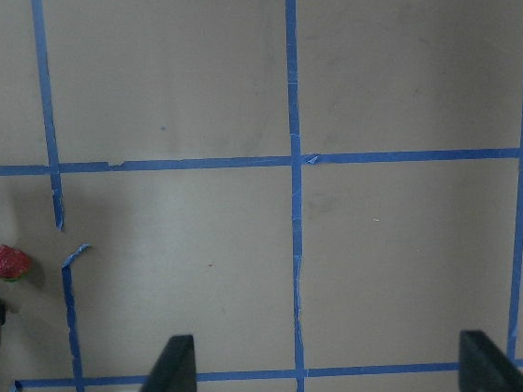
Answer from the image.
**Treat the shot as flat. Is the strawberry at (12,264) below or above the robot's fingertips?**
Above

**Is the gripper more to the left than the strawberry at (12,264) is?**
No

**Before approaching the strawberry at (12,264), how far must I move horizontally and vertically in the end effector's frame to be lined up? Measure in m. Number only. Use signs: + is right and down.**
-0.287, 0.045

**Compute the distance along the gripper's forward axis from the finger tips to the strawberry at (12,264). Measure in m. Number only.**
0.256

